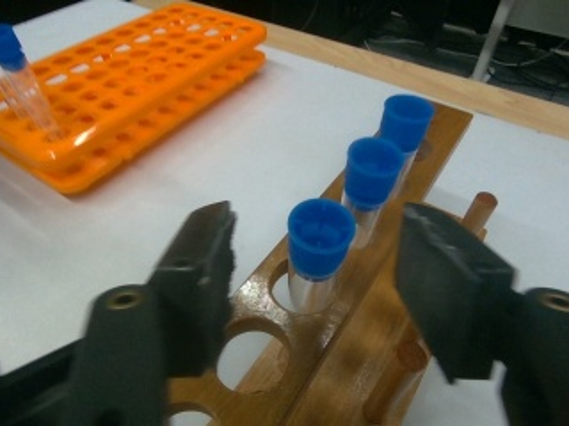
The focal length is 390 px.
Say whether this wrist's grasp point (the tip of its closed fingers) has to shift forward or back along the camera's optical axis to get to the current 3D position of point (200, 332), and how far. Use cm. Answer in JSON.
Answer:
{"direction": "back", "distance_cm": 3.8}

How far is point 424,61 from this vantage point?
5.736 ft

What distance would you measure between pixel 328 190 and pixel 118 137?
0.639ft

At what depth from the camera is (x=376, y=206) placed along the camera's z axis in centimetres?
11.9

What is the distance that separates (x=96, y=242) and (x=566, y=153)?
0.359 metres

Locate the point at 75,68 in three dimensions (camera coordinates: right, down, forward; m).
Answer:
(-0.175, -0.121, 0.317)

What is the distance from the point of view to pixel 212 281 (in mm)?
76

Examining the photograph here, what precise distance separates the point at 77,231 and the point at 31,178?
0.077m

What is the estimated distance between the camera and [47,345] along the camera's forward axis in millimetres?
201

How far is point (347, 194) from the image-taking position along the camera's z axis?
119mm

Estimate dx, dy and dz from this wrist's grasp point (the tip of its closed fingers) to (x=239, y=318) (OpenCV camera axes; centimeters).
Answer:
(-2.1, 2.7, 0.8)

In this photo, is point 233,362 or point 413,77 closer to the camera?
point 233,362

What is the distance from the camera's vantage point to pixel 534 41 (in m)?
1.771

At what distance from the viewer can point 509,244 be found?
0.249 meters

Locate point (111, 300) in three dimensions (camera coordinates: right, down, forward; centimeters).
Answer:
(-3.1, 1.6, 6.8)

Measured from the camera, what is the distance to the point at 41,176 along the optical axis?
0.261 meters

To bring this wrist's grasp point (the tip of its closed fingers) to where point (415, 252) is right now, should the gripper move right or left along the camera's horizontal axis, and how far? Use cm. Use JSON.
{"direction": "right", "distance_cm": 2.3}

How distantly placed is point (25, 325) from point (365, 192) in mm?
203

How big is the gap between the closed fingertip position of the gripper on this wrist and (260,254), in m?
0.133

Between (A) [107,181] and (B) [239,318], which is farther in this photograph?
(A) [107,181]

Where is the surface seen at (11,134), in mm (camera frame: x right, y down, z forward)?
(-180, -52, 249)

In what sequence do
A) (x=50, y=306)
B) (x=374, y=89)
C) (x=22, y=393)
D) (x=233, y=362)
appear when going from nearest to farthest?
(x=22, y=393), (x=233, y=362), (x=50, y=306), (x=374, y=89)

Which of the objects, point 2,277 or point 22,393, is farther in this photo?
point 2,277

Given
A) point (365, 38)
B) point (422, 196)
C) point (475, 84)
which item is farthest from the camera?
point (365, 38)

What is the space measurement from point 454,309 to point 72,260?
0.767 feet

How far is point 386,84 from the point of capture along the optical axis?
0.386m

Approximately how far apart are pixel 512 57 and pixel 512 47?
0.366 feet
